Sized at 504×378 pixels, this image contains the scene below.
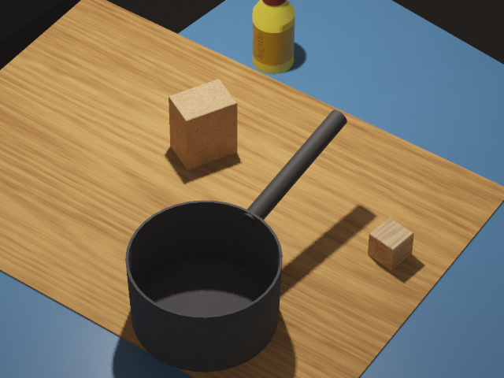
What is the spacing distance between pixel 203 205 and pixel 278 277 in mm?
137

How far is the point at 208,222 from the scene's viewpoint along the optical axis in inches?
82.82

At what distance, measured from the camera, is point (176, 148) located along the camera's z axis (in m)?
2.257

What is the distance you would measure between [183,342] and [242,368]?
0.260ft

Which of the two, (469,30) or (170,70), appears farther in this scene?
(469,30)

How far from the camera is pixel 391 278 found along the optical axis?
2.132m

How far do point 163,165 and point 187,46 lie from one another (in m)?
0.215

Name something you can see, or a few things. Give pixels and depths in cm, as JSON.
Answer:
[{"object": "pot", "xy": [214, 272], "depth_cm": 213.0}, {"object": "block", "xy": [390, 243], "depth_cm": 211.9}]

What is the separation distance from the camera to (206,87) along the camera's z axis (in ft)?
7.310

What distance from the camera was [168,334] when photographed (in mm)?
2001

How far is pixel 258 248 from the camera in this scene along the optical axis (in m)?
2.096

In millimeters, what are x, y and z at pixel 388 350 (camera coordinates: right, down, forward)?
(150, 177, 2061)

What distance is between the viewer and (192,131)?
220.5 centimetres

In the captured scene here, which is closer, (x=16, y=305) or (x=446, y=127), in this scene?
(x=16, y=305)

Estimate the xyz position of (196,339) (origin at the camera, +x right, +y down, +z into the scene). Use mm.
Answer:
(-59, 160, 1994)

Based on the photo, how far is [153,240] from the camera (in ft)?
6.853

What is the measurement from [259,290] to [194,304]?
7.5 centimetres

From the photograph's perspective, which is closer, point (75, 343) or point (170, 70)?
point (75, 343)
